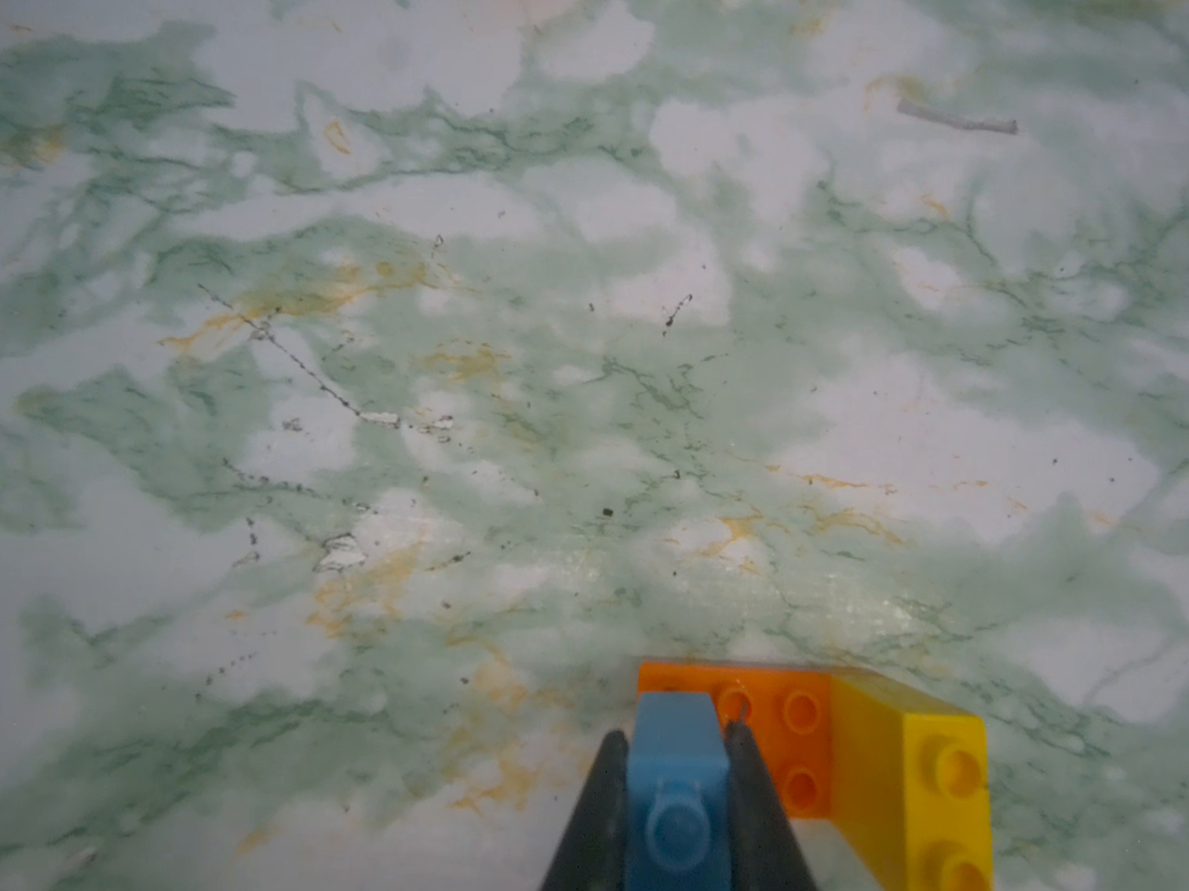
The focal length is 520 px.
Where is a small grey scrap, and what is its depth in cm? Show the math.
Pixel: (957, 122)
Edges: (898, 107), (1018, 131)
Apparent size = √((1018 - 898)² + (131 - 107)²) = 122 px
Real size ≈ 4.3 cm
Distance = focal length · real size / apparent size = 520 · 4.3 / 122 = 18.3 cm
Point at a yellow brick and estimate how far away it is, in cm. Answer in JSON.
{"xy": [924, 781], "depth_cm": 9.5}
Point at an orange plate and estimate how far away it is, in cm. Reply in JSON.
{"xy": [778, 732], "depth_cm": 12.9}
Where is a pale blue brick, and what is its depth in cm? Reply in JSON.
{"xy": [675, 781], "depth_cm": 7.7}
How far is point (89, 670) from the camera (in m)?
0.133
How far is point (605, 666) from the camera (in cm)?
14.0
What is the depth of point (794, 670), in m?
0.143
